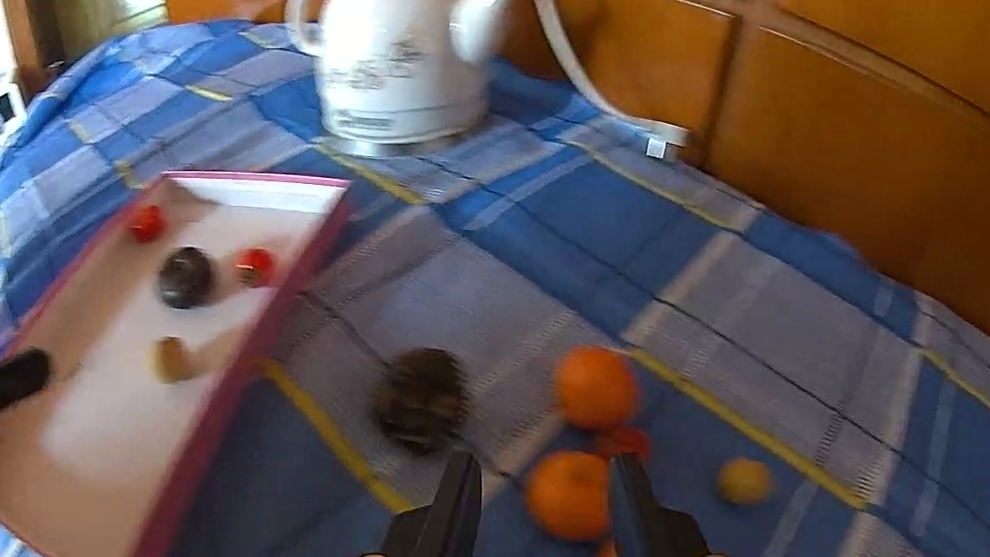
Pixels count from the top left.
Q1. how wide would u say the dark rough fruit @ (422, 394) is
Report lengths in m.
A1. About 0.043 m across.

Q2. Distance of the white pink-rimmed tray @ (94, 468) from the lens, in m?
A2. Approximately 0.205 m.

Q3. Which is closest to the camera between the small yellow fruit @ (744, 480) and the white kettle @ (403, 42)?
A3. Should be the small yellow fruit.

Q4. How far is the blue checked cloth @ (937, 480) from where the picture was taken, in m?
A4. 0.254 m or so.

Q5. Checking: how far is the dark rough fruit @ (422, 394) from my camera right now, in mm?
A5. It's about 240 mm away.

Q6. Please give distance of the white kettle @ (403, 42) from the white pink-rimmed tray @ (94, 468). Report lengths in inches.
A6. 14.1 in

